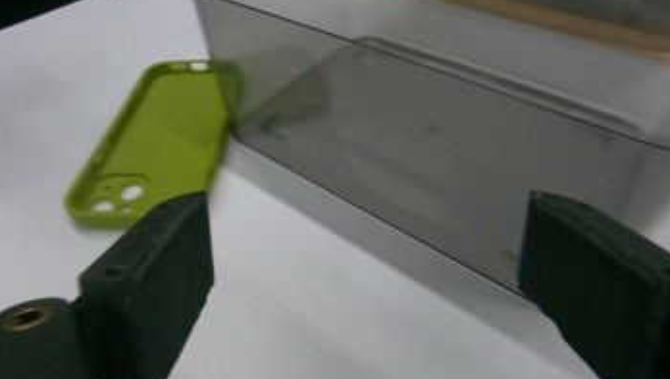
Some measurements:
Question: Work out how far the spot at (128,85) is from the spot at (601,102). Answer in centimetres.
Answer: 35 centimetres

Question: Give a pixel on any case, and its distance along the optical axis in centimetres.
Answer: (156,139), 27 centimetres

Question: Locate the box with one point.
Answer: (461,110)

